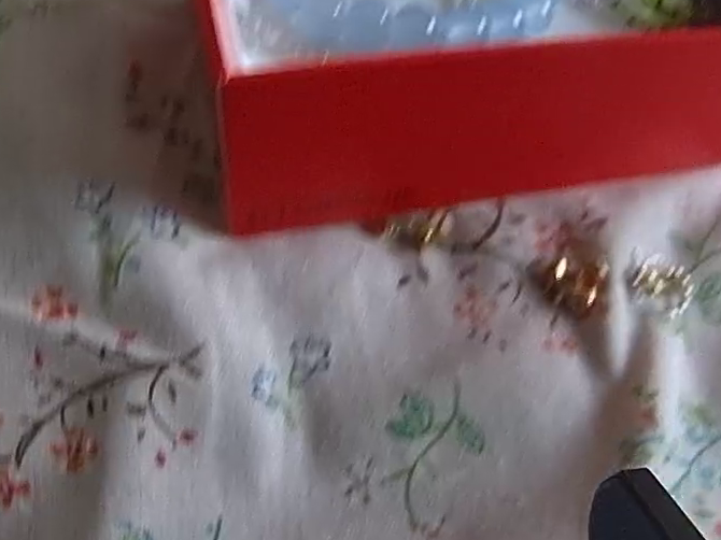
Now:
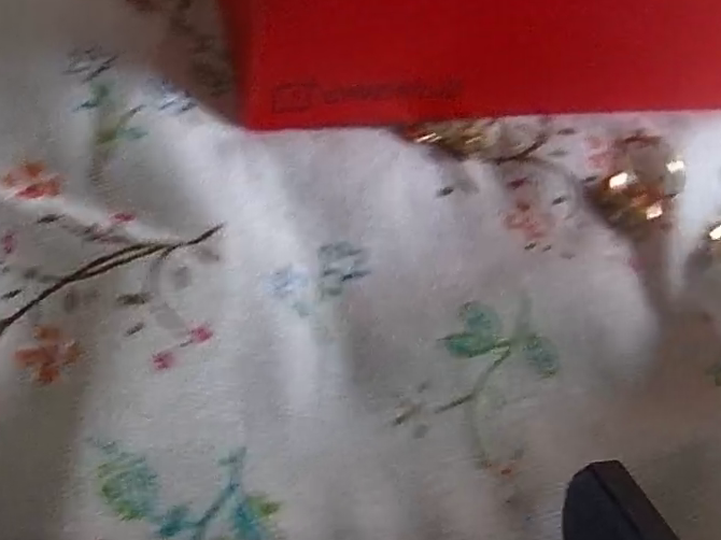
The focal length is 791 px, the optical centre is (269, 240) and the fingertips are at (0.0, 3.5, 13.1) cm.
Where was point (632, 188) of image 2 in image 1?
[573, 274]
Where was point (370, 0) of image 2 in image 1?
[321, 144]
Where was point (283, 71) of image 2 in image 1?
[253, 201]
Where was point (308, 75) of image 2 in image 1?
[276, 198]
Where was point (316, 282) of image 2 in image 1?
[287, 376]
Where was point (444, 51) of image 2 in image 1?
[398, 166]
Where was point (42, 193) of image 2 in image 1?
[63, 314]
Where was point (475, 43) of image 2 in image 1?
[423, 160]
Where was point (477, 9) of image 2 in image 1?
[420, 136]
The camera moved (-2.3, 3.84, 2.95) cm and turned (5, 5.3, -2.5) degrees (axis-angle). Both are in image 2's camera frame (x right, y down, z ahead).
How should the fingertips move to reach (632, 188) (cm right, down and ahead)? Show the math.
Same point in image 1: (573, 274)
Lens distortion: large, but it mostly cancels out here
Corrected for the turn = (573, 274) rotated by (-5, -5.3, 2.5) degrees = (491, 353)
Parallax in y = 353 - 188 = 165 px
Pixels from centre = 353 - 240 = 113 px
Depth = (focal length × move down - pixels from centre × move ahead) / parallax = (791 × 3.84 - 113 × 2.95) / 165 = (3037.44 - 333.35) / 165 = 2704.09 / 165 = 16.4 cm
Right of the camera ≈ 8.1 cm
Down from the camera ≈ -1.2 cm
From the fingertips = (right, down, depth) - fingertips = (8.1, -1.2, 16.4) - (0.0, 3.5, 13.1) = (8.1, -4.7, 3.3) cm
Would closing now pinch that exact spot? no
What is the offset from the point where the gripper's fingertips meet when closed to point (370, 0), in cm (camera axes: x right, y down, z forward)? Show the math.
Same point in image 1: (321, 144)
Lens distortion: small
Corrected for the turn = (321, 144) rotated by (-5, -5.3, 2.5) degrees = (250, 214)
Parallax in y = 214 - 0 = 214 px
Pixels from centre = 214 - 240 = -26 px
Depth = (focal length × move down - pixels from centre × move ahead) / parallax = (791 × 3.84 - (-26) × 2.95) / 214 = (3037.44 - (-76.7)) / 214 = 3114.14 / 214 = 14.6 cm
Right of the camera ≈ 1.9 cm
Down from the camera ≈ -4.6 cm
From the fingertips = (right, down, depth) - fingertips = (1.9, -4.6, 14.6) - (0.0, 3.5, 13.1) = (1.9, -8.1, 1.5) cm
Would closing now pinch that exact spot? no
